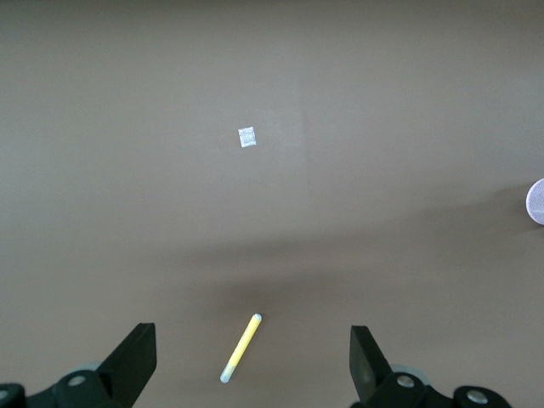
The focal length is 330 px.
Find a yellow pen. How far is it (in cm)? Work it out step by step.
Location: (241, 347)
Edge pixels: (222, 383), (259, 314)
Apparent span = sqrt((259 - 222)^2 + (383 - 314)^2) = 78 px
Actual span: about 13.8 cm
Distance = focal length * actual span / apparent span = 330 * 13.8 / 78 = 58.4 cm
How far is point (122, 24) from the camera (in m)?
0.512
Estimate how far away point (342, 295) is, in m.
0.557
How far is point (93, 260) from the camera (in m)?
0.551
